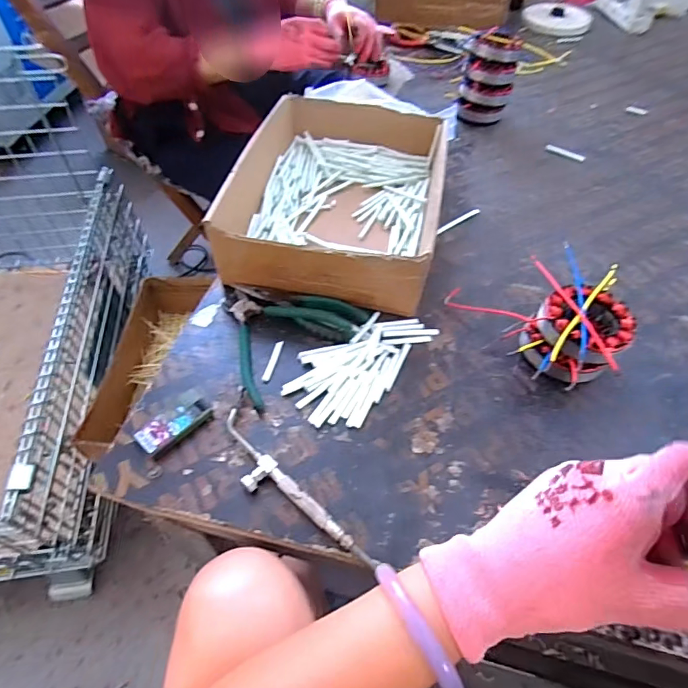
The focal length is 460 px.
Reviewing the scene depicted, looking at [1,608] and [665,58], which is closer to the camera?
[1,608]

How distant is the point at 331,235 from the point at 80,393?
0.53 meters

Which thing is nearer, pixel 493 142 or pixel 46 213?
pixel 493 142

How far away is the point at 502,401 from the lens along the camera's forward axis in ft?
1.51

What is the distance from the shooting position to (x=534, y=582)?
0.21 meters

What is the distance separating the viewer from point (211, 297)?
1.736ft

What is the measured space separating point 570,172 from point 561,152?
57mm

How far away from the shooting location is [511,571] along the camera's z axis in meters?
0.22

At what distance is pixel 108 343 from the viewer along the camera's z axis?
884 millimetres

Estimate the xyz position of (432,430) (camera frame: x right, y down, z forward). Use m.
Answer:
(0.085, 0.083, 0.436)

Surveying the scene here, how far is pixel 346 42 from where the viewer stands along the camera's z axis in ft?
2.81

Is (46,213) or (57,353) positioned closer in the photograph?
(57,353)

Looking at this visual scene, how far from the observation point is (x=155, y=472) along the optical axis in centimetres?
39.8

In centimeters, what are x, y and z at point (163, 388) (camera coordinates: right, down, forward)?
(-17.9, 4.4, 45.5)

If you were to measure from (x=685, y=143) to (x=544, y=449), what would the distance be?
28.06 inches

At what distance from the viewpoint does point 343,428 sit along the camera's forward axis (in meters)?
0.43

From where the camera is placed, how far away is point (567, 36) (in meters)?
1.07

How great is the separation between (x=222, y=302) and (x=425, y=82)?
2.291 ft

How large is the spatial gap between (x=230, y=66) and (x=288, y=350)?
0.59 metres

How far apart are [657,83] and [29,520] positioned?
1.37 meters

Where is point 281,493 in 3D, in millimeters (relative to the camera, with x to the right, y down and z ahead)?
(-54, 128, 391)

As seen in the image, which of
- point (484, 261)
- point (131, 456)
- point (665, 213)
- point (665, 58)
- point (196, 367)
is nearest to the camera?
point (131, 456)

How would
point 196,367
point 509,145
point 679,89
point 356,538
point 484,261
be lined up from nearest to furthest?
1. point 356,538
2. point 196,367
3. point 484,261
4. point 509,145
5. point 679,89
